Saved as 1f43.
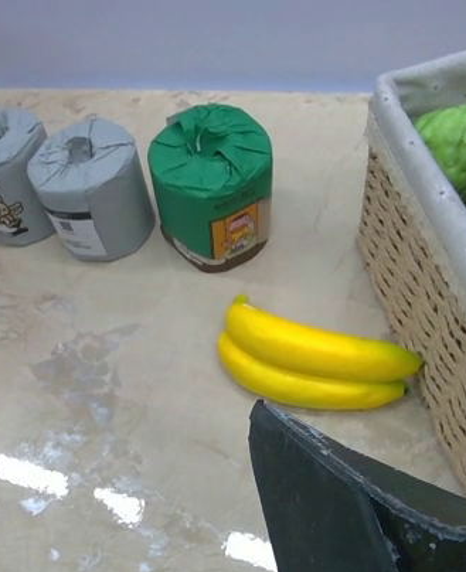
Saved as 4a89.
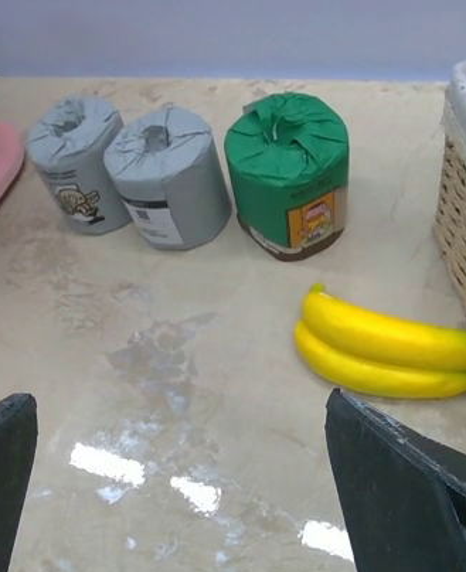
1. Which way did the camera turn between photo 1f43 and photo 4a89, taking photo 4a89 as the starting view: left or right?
right
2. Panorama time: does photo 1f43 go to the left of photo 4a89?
no
